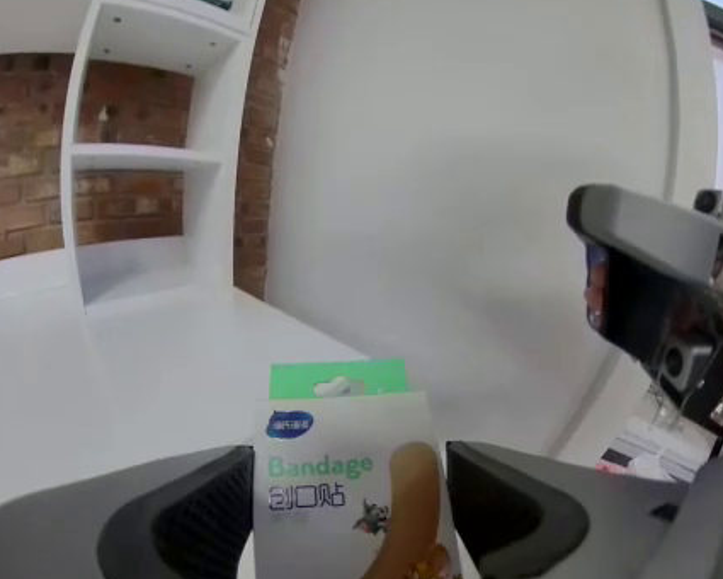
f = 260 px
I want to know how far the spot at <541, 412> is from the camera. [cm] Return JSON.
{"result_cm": 48}
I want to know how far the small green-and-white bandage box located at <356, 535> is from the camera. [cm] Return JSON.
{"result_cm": 6}
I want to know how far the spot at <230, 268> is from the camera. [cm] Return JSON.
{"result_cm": 51}
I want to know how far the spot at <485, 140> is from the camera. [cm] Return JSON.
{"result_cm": 48}
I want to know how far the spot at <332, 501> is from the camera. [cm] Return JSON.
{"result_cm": 6}
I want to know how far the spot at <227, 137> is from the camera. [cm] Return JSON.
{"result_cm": 43}
